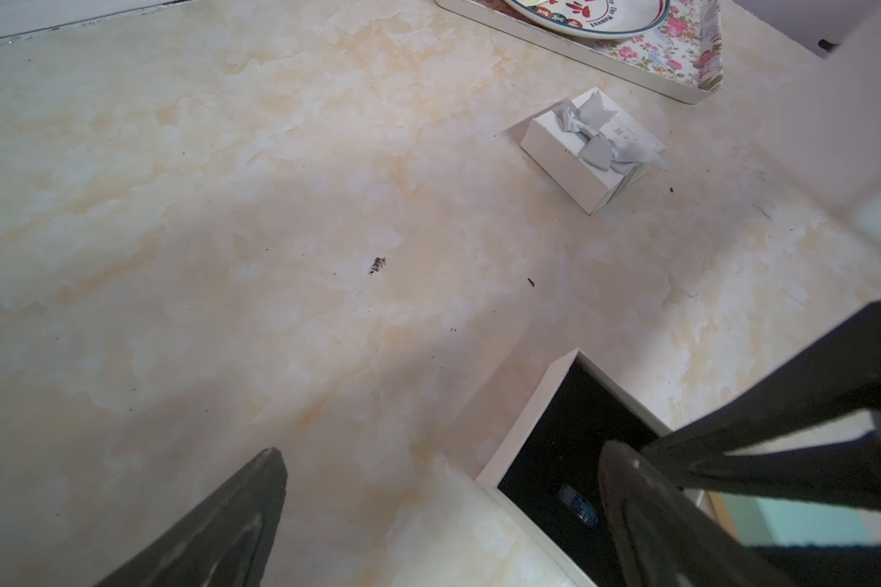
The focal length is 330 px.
how far is the grey satin bow at [607, 153] in front of gripper along the direction its pointing
18.1 cm
From the tips of the fingers, how far forward along the approach axis is the floral tray at [669, 59]?
33.5 cm
Tell me the horizontal and vertical moves to align the end effector with the grey satin bow at [607, 153].
Right 11.7 cm, up 5.8 cm
Is the white bow box at [551, 145] beyond where the jaws end up after a 30 cm advance along their pointing direction?
No
